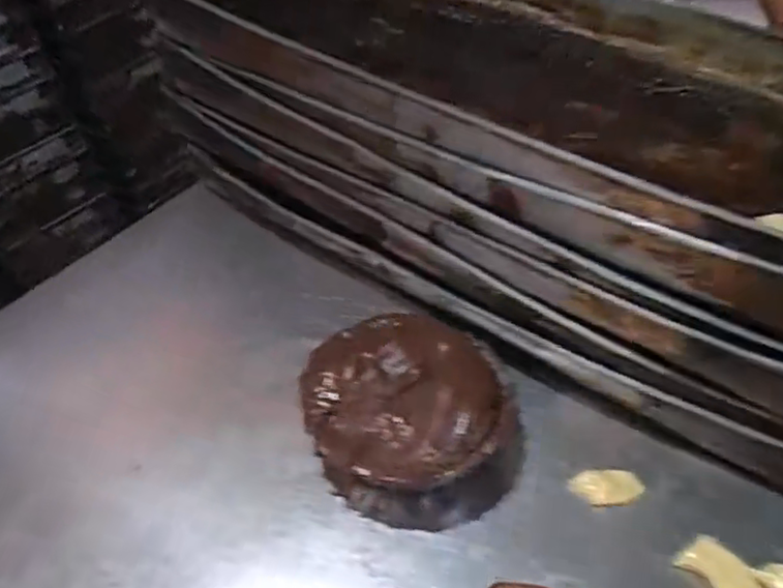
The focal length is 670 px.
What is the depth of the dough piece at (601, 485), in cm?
56.6
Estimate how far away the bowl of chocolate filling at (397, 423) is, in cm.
59.4
